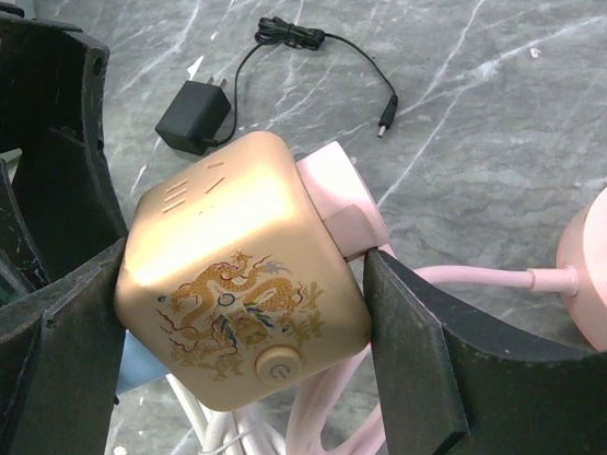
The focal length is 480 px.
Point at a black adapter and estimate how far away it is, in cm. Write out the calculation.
Pixel: (188, 125)
Endpoints: (180, 150), (208, 80)
Span in the image = √((208 − 180)² + (150 − 80)²) = 75 px
True span ≈ 5.7 cm
Distance = focal length × true span / span in the image = 480 × 5.7 / 75 = 36.5 cm
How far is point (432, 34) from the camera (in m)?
0.348
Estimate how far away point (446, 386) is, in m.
0.082
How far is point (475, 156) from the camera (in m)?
0.290
